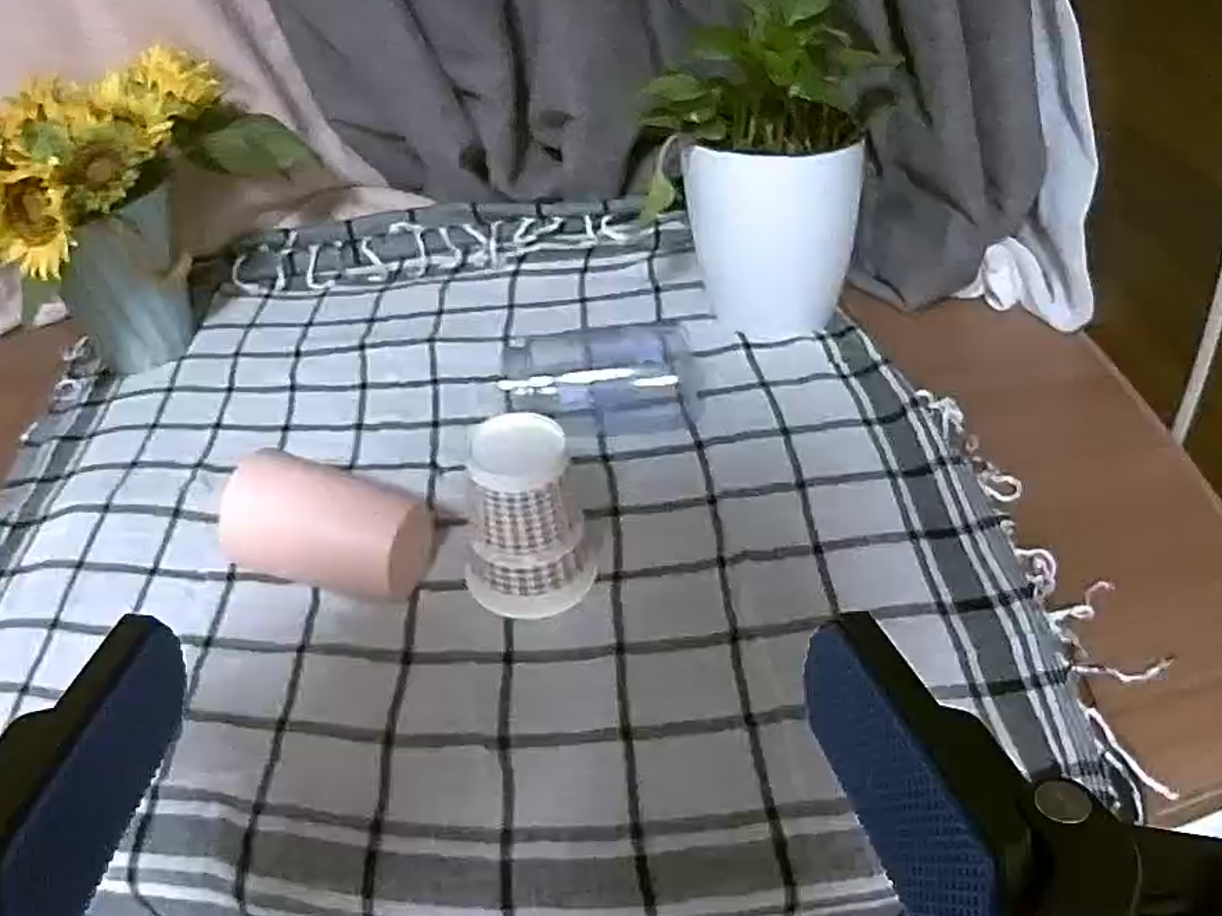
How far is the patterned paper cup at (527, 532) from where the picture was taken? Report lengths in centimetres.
Approximately 41.4 cm.
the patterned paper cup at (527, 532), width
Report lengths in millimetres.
Approximately 59 mm.
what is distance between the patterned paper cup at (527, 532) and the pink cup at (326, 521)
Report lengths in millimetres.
Approximately 110 mm.
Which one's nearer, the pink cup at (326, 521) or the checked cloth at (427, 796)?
The checked cloth.
